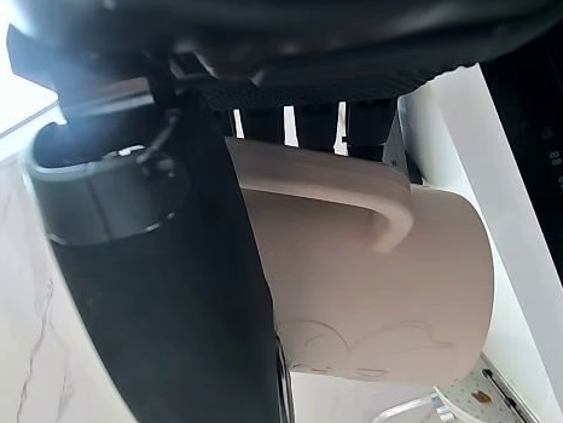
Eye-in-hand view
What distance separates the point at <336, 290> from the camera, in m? About 0.116 m
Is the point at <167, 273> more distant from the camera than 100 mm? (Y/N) N
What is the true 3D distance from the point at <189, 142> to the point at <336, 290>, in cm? About 7.4 cm
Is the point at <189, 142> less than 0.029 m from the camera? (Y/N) N
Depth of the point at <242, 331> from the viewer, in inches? About 3.0 in
